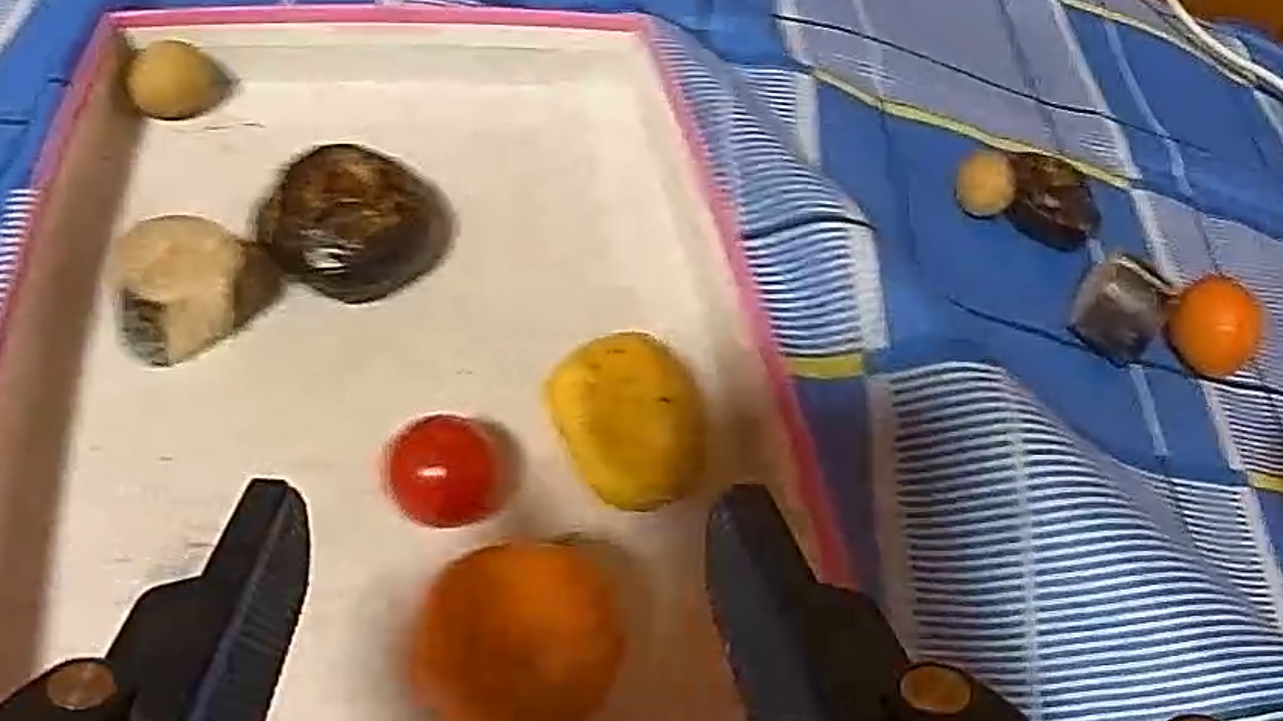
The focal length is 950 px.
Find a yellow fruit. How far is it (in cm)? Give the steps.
Location: (629, 420)
Edges: (596, 339), (671, 503)
Apparent span = √((671 - 596)² + (503 - 339)²) = 180 px
Physical span ≈ 4.3 cm
Depth = focal length · physical span / apparent span = 950 · 4.3 / 180 = 22.7 cm
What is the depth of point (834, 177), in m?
0.329
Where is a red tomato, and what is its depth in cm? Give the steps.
Location: (443, 469)
Edges: (386, 471), (497, 471)
Apparent span = 497 - 386 = 111 px
Physical span ≈ 2.5 cm
Depth = focal length · physical span / apparent span = 950 · 2.5 / 111 = 21.4 cm
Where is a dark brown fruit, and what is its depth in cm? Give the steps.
Location: (350, 222)
Edges: (279, 178), (426, 274)
Apparent span = √((426 - 279)² + (274 - 178)²) = 176 px
Physical span ≈ 4.9 cm
Depth = focal length · physical span / apparent span = 950 · 4.9 / 176 = 26.4 cm
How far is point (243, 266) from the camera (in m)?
0.244
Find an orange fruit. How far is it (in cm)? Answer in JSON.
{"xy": [520, 639], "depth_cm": 16.5}
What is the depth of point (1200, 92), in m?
0.438
